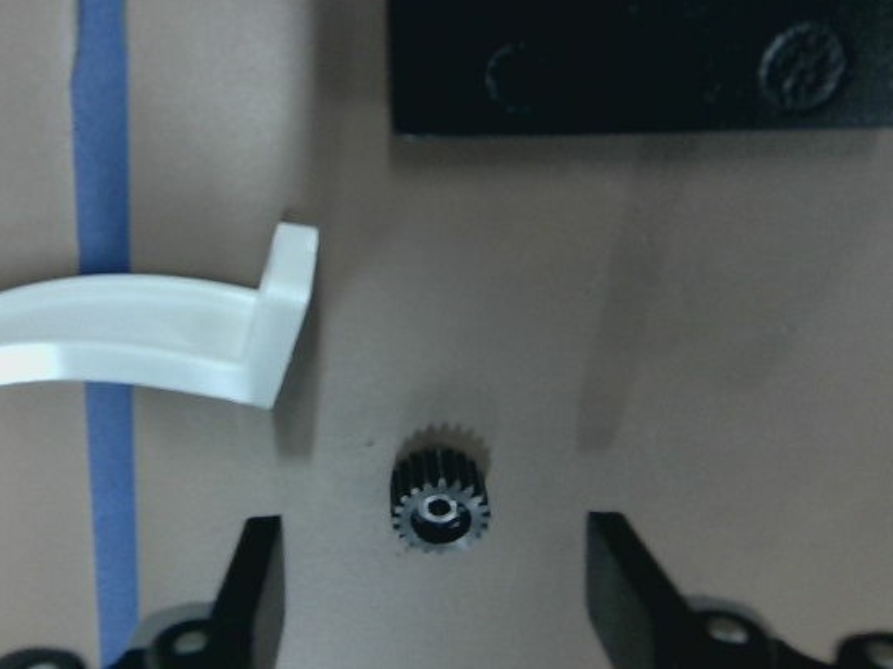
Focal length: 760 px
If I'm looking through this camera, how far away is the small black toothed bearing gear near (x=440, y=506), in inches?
Approximately 7 inches
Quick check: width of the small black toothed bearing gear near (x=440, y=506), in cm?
Approximately 2 centimeters
